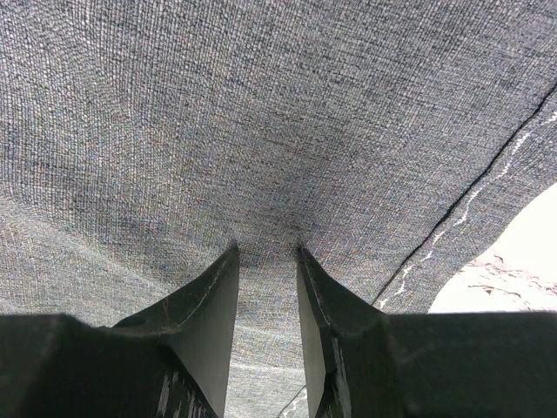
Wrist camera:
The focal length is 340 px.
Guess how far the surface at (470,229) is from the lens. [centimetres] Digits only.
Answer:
14.1
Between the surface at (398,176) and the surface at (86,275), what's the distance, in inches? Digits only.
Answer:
5.7
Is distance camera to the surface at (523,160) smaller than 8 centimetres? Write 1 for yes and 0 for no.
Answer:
0
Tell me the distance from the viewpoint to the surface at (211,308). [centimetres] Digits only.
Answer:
9.0
